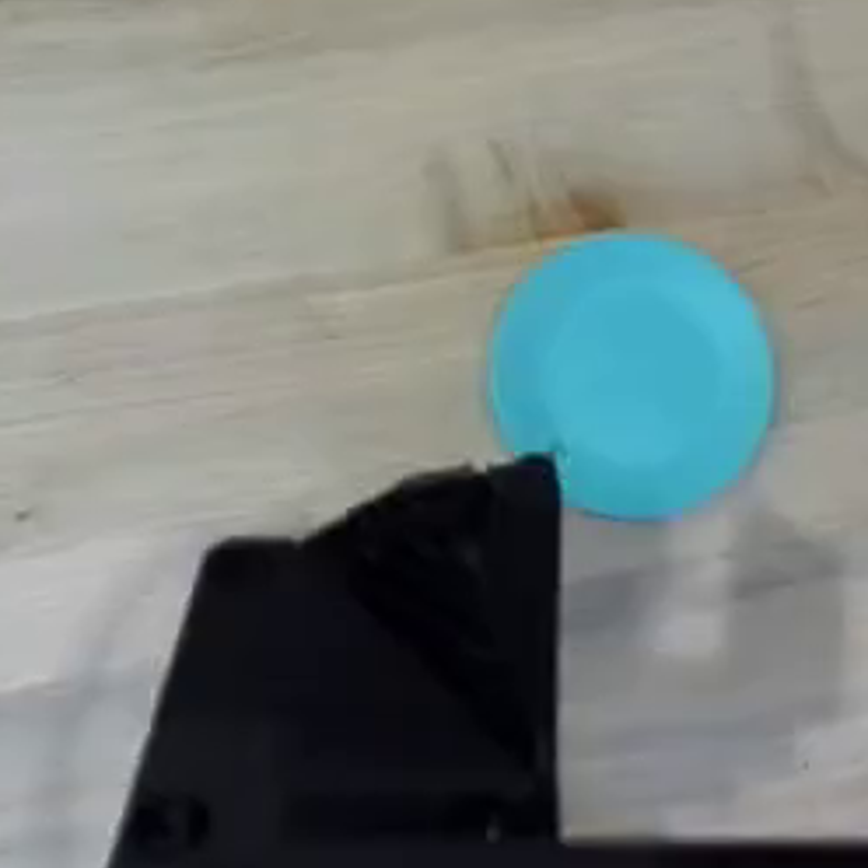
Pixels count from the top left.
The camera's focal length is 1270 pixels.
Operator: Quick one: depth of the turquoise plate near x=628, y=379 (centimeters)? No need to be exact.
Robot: 51 centimeters
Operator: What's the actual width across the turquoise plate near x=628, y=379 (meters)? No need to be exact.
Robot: 0.12 meters
